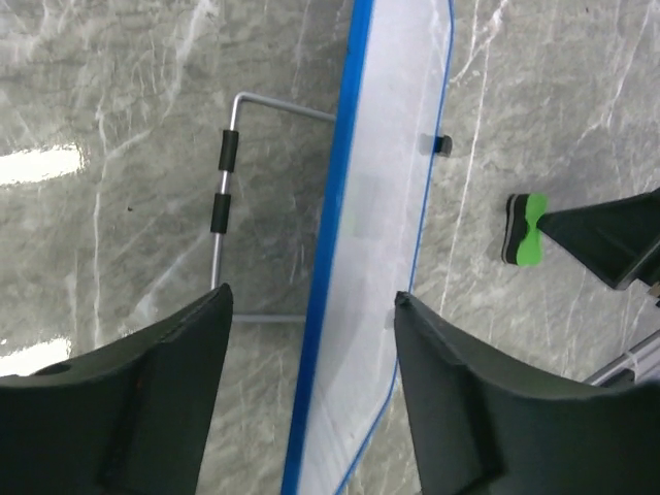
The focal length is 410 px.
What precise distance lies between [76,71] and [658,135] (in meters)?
0.659

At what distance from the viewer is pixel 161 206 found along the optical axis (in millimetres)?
250

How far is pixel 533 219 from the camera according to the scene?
394 millimetres

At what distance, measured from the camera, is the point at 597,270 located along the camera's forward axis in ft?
0.896

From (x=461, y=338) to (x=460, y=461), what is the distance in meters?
0.030

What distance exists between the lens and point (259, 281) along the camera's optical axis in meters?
0.288

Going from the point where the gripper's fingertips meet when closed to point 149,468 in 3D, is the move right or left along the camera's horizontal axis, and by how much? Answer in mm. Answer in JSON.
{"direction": "left", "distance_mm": 32}

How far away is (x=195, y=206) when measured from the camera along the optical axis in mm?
260

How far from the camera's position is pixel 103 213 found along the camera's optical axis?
23.5 centimetres

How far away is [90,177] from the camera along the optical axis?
230 mm

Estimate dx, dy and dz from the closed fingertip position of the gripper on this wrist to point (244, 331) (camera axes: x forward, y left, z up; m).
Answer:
(0.138, 0.054, -0.040)

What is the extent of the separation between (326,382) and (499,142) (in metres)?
0.327

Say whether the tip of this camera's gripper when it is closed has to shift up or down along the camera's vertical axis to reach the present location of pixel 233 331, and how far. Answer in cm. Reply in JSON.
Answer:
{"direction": "down", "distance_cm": 3.9}

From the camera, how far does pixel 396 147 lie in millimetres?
197

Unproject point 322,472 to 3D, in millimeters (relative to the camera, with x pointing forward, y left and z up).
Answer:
(163, 3, -90)

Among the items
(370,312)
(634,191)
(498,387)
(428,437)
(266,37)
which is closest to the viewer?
(498,387)

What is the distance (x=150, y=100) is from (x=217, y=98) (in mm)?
40

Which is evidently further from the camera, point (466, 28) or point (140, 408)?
point (466, 28)

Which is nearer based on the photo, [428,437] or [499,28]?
[428,437]

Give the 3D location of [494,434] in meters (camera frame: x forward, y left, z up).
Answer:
(0.060, -0.025, -0.028)

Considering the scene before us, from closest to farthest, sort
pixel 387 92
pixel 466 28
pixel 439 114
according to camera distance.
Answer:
pixel 387 92 → pixel 439 114 → pixel 466 28

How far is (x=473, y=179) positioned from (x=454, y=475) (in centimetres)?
33.5

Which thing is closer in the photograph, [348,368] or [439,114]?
[348,368]

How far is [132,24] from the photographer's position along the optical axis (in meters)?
0.230

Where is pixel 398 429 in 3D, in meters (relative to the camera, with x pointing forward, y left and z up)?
(0.373, -0.065, -0.166)

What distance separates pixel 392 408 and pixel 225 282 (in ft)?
0.653

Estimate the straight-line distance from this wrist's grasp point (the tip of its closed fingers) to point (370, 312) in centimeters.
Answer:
6.7
